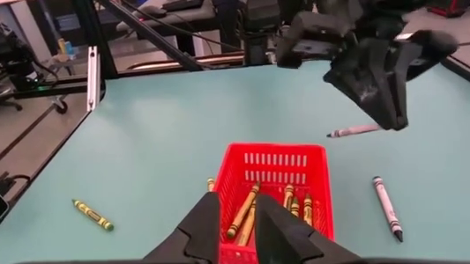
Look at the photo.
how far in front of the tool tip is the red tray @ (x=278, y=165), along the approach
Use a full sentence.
Along where the gripper points, the separation between its tips and the red tray @ (x=278, y=165) is 9.1 in.
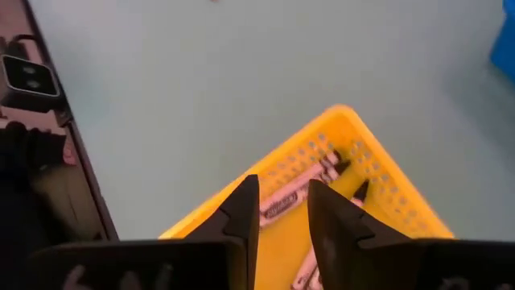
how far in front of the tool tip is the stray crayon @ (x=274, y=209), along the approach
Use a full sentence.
Along where the gripper points, the separation between its tips and the stray crayon @ (x=274, y=209) is 2.2 in.
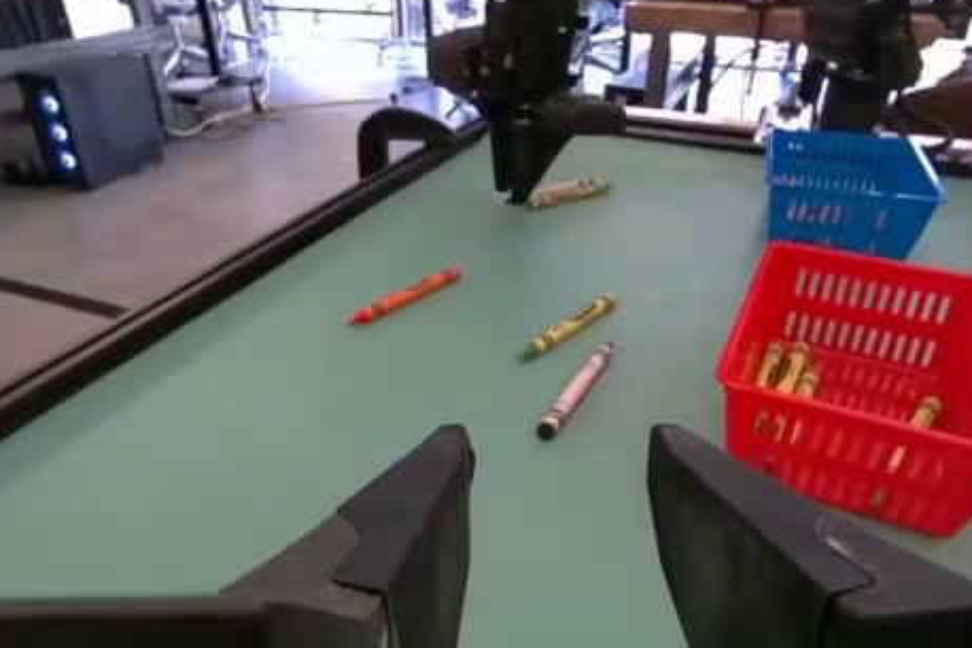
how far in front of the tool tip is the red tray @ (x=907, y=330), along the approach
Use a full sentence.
Along where the gripper points, the separation between its tips and the red tray @ (x=907, y=330) is 9.8 in.
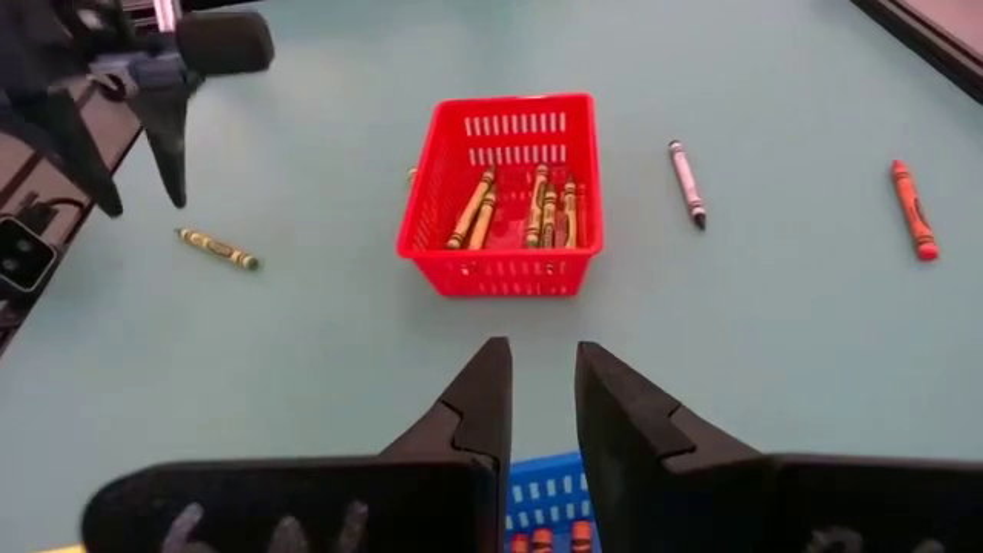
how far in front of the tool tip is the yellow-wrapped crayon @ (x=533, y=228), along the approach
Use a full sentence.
Along where the gripper points, the separation between its tips and the yellow-wrapped crayon @ (x=533, y=228) is 9.3 in.
